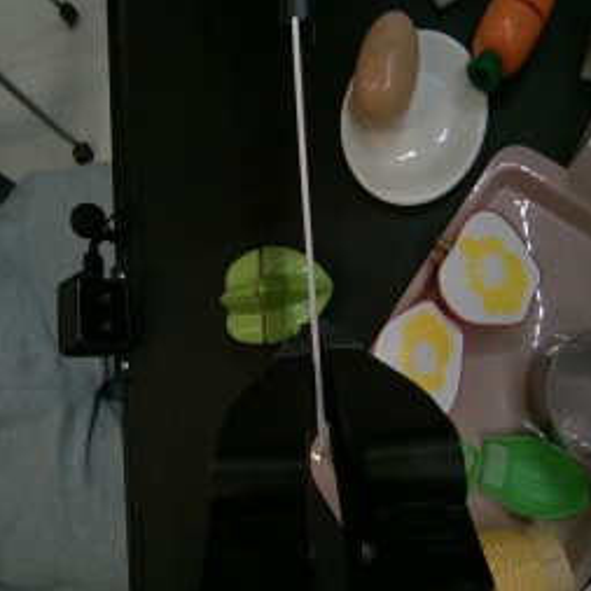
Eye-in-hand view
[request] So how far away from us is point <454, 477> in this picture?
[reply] It's 0.071 metres away.
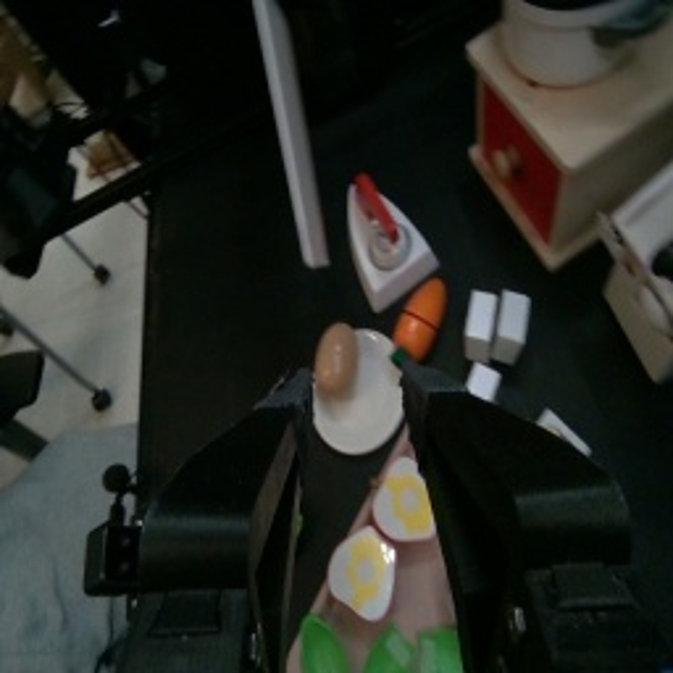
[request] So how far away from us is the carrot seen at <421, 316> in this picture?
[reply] It's 0.393 metres away.
